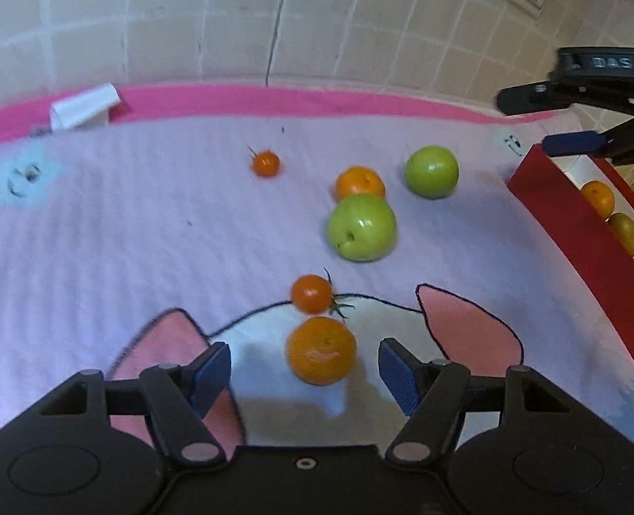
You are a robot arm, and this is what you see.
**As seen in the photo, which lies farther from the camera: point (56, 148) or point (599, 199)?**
point (599, 199)

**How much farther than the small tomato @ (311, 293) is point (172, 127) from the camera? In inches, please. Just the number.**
3.6

